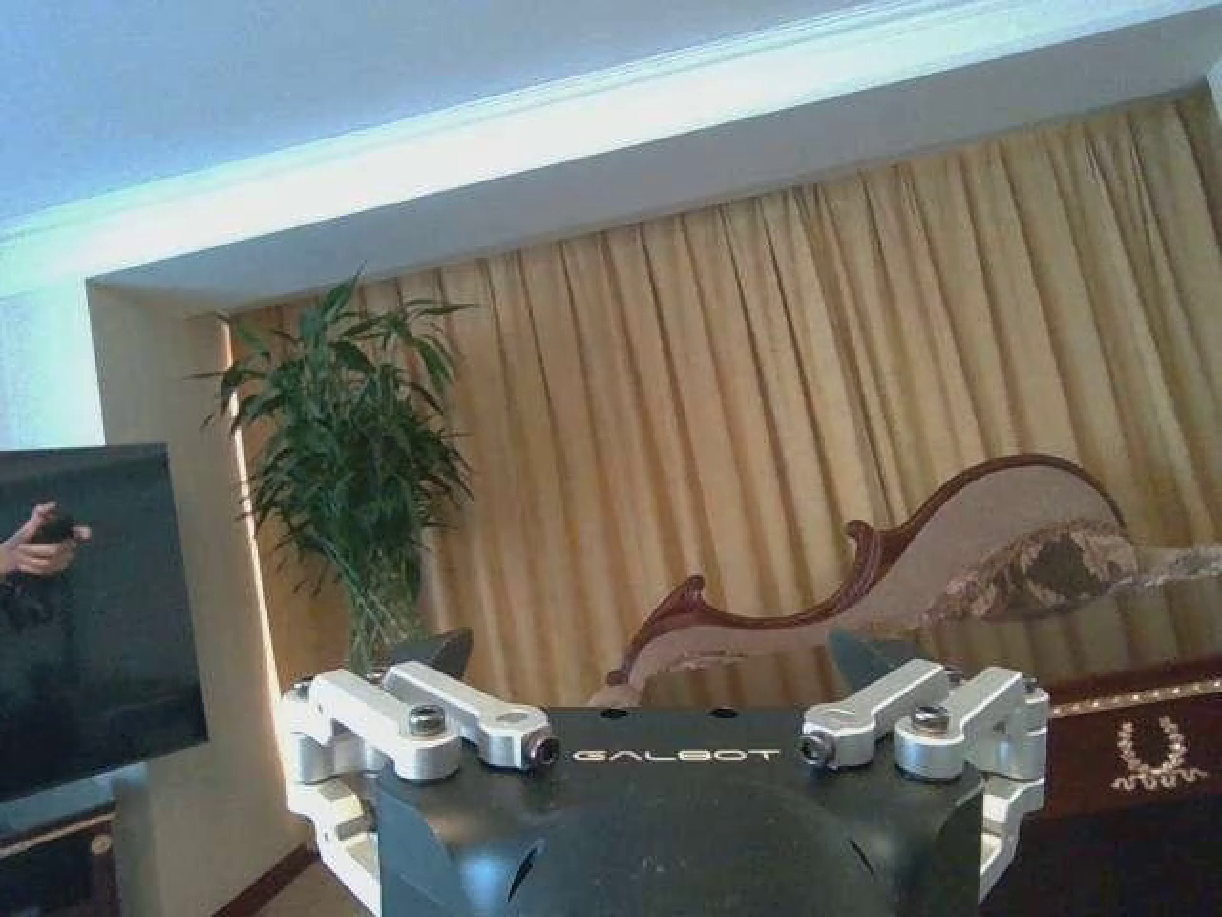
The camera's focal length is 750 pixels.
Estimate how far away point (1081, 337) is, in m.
2.945
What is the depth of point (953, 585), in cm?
221.0
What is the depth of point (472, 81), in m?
2.254
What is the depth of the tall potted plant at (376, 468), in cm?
239.5
